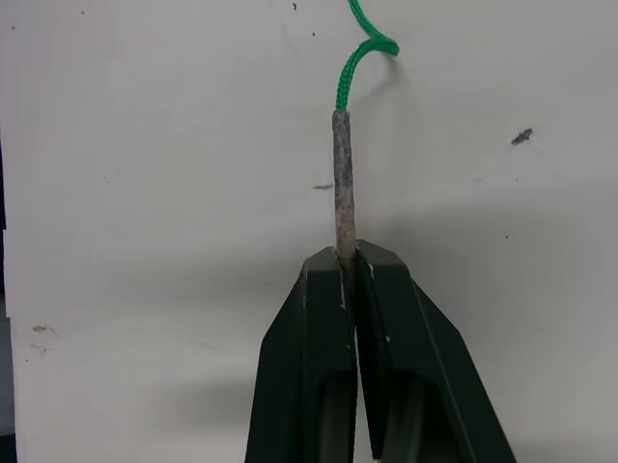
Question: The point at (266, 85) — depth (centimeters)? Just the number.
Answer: 11.9

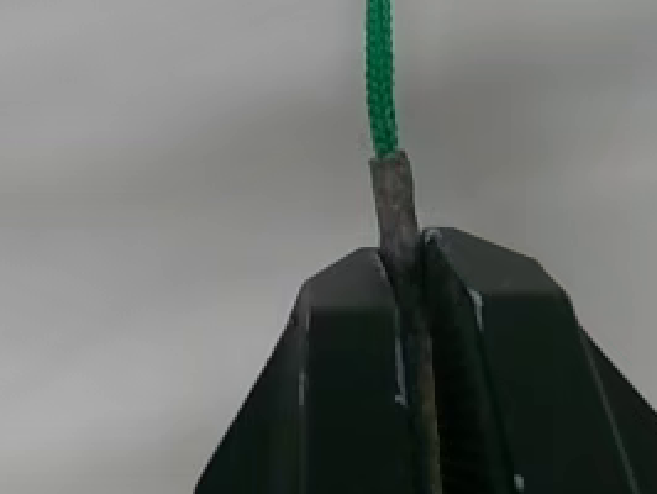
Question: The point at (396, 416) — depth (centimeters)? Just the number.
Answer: 6.9

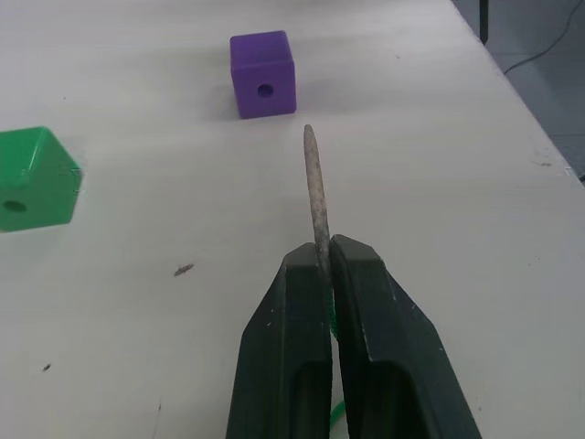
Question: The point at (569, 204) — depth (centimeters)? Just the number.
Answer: 14.3

